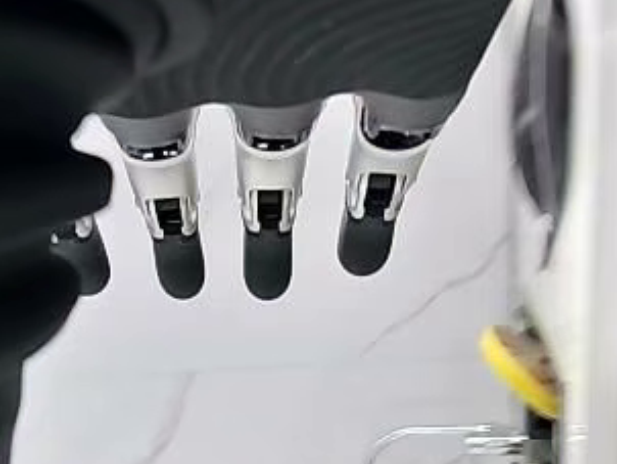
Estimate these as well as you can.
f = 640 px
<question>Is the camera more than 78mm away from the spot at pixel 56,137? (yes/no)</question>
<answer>No</answer>
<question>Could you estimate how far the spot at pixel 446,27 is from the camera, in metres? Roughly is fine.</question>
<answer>Approx. 0.09m</answer>
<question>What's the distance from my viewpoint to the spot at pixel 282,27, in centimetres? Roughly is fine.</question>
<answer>Approx. 8cm</answer>
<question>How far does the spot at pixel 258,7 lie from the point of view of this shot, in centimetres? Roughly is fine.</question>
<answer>Approx. 7cm</answer>
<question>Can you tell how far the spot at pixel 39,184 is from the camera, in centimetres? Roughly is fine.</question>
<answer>Approx. 5cm</answer>
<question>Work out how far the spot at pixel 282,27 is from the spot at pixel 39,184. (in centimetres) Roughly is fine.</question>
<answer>Approx. 3cm</answer>
